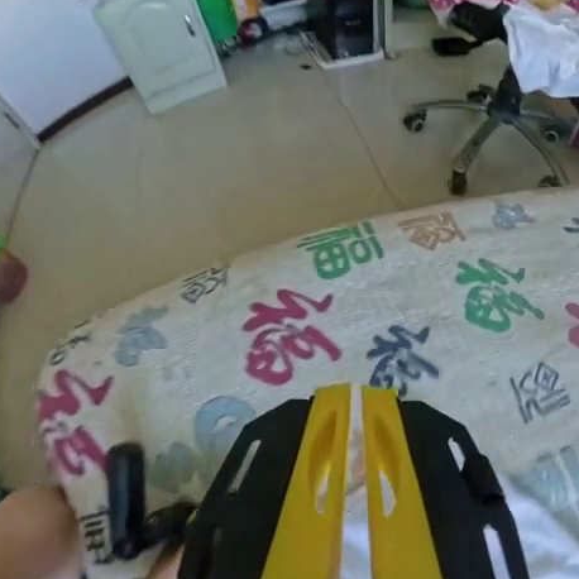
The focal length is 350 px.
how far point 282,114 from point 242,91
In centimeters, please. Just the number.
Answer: 39.2
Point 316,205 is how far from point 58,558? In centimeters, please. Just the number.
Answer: 121.3
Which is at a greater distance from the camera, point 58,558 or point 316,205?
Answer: point 316,205
